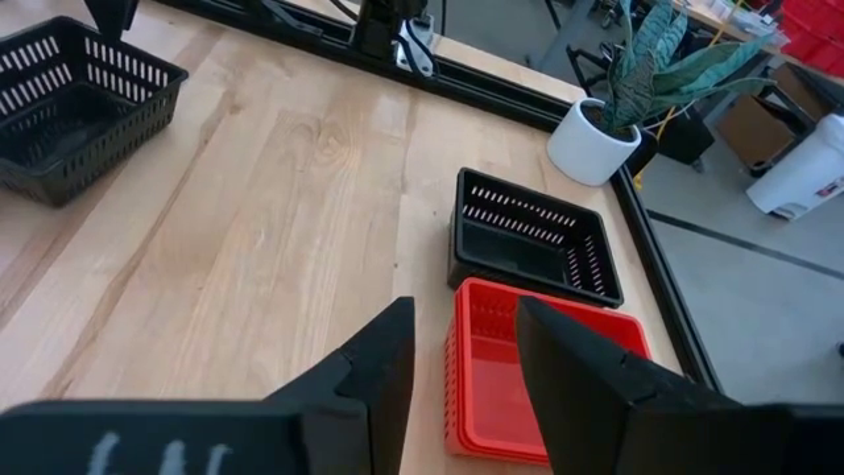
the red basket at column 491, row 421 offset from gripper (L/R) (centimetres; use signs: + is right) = 4
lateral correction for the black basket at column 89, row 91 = left
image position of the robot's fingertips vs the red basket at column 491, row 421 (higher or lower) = higher
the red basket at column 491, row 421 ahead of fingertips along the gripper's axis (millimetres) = 147
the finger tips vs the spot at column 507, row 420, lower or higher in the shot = higher
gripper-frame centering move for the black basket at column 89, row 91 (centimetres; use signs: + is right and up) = (-31, 5)
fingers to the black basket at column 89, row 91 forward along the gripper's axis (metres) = 0.31
